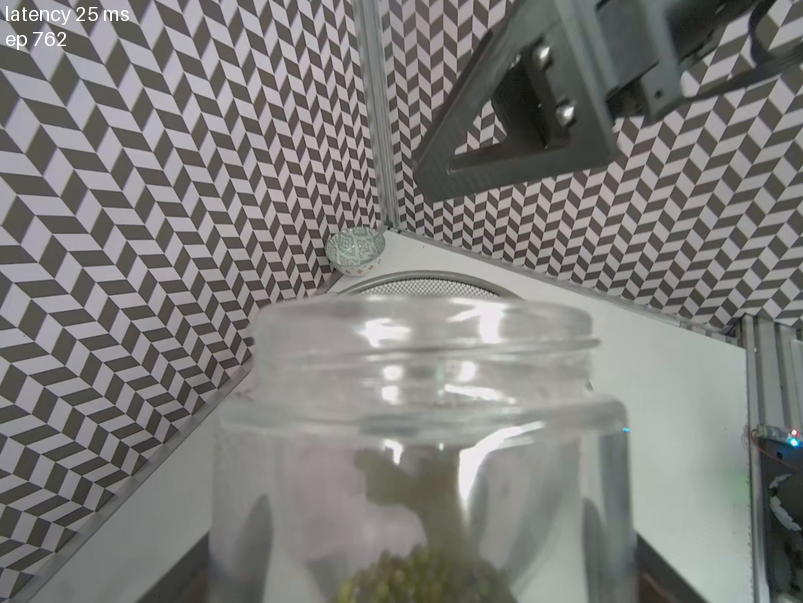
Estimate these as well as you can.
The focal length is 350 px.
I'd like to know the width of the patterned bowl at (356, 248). around 9.6 cm
